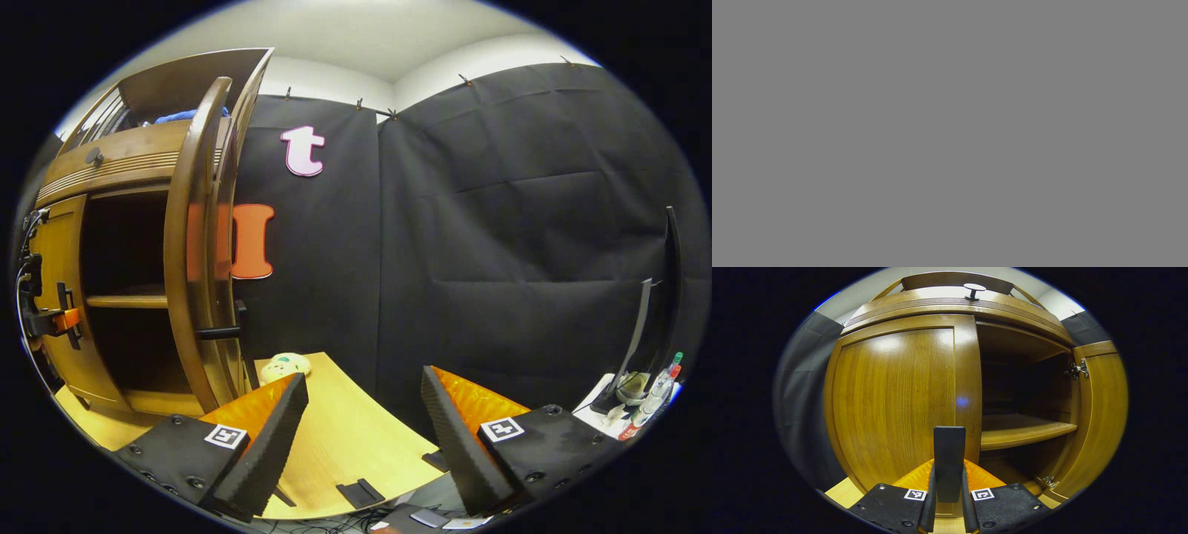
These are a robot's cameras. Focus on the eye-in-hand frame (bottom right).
The distance between the lens and the wooden inner shelf at x=1024, y=434 is 184 mm.
The point at x=990, y=443 and the wooden inner shelf at x=1024, y=434 sit about 84 mm from each other.
The point at x=990, y=443 has a depth from the camera of 159 mm.
From the lens, the point at x=915, y=418 is about 145 mm away.
Measured from the camera, the closer of the point at x=904, y=455 and the point at x=971, y=480 is the point at x=971, y=480.
The point at x=916, y=396 lies at roughly 144 mm from the camera.
Measured from the camera, the point at x=883, y=402 is 143 mm away.
